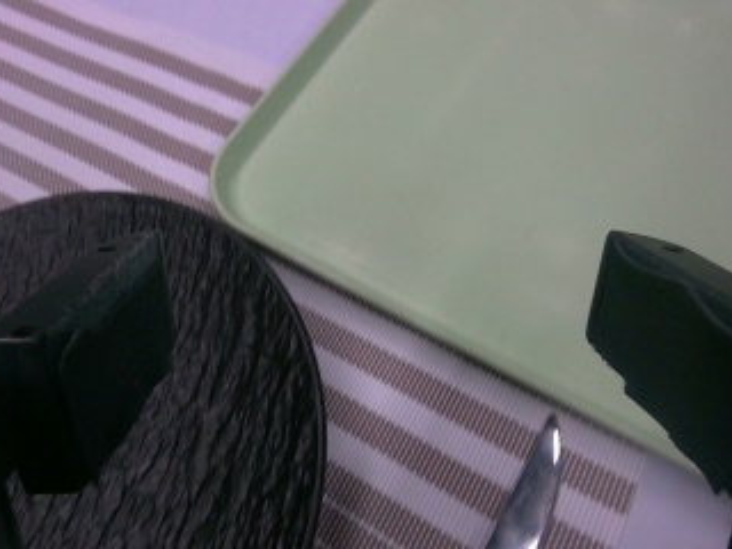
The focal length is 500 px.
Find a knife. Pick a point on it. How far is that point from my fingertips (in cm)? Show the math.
Where the fingertips would meet: at (367, 253), depth: about 10.8 cm
Knife: at (524, 513), depth: about 16.4 cm
Forward = object depth - fingertip depth = 16.4 - 10.8 = 5.6 cm
Right of the fingertips: about 5.5 cm
Down from the fingertips: about 8.4 cm
Distance = sqrt(forward^2 + right^2 + down^2) = sqrt(5.6^2 + 5.5^2 + 8.4^2) = 11.5 cm
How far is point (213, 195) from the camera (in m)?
0.215
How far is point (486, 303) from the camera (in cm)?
19.5
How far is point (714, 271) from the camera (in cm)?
7.9
